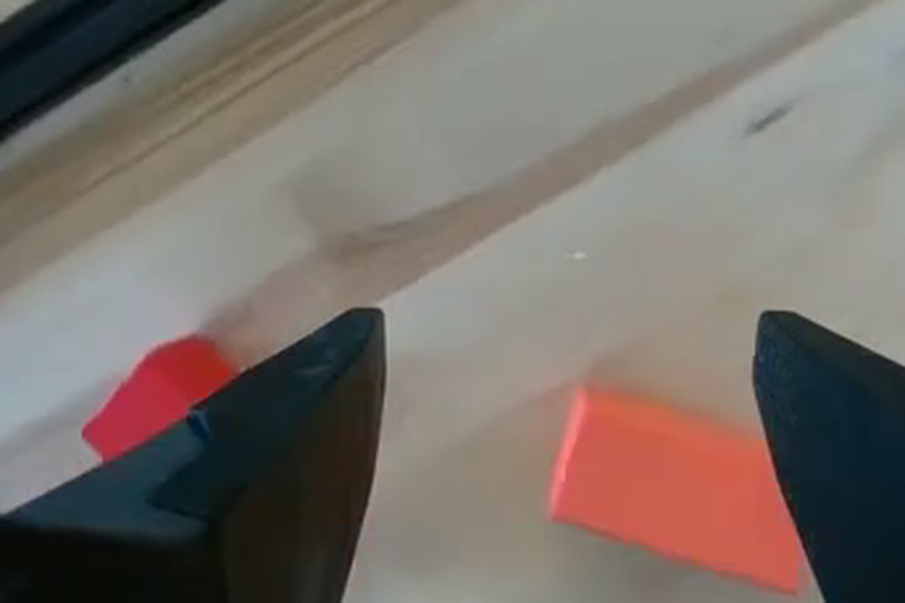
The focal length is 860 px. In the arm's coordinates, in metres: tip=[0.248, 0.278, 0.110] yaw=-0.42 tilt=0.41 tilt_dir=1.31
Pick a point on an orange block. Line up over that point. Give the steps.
Orange block: pixel (664, 475)
Where the gripper would land: (579, 302)
Offset right in the image ≈ 0.020 m
Offset up in the image ≈ -0.043 m
Image right, in the arm's axes = (cos(yaw), sin(yaw)) = (cos(-0.42), sin(-0.42)) = (0.913, -0.408)
Image up, in the arm's axes = (-sin(yaw), cos(yaw)) = (0.408, 0.913)
Move = offset right × image right + offset up × image up = 0.020 × (0.913, -0.408) + (-0.043) × (0.408, 0.913) = (0.001, -0.047) m
New position = tip + move = (0.248, 0.278) + (0.001, -0.047) = (0.249, 0.231) m
Length of the move = √(0.001² + (-0.047)²) = 0.047 m
Lined up already (within 0.02 m)? 0.047 ≥ 0.02, so no
